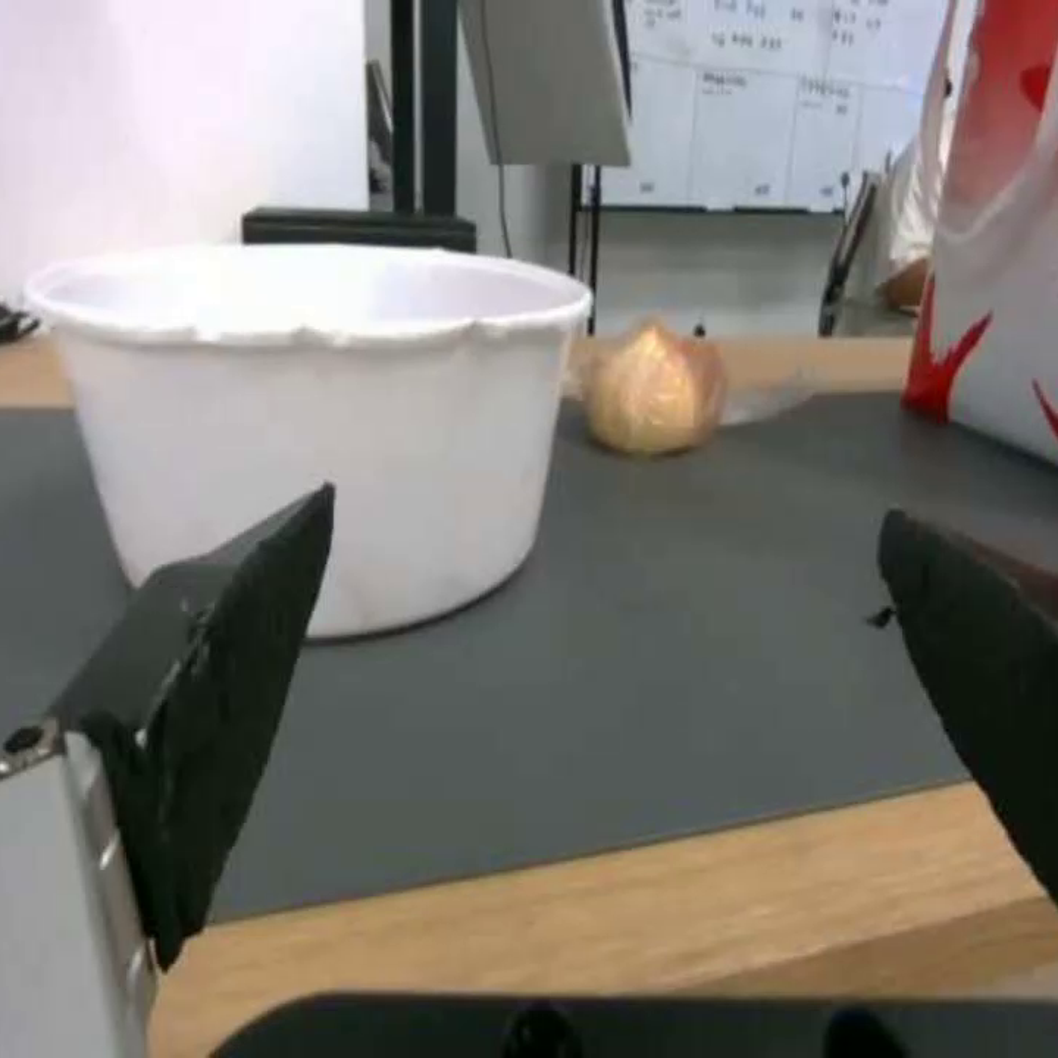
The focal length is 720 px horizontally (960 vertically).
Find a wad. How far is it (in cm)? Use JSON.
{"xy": [654, 390], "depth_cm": 44.6}
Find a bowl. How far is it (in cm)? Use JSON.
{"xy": [313, 428], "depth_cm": 23.1}
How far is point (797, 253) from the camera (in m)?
3.239
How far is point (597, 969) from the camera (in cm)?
17.3
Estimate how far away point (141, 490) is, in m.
0.250
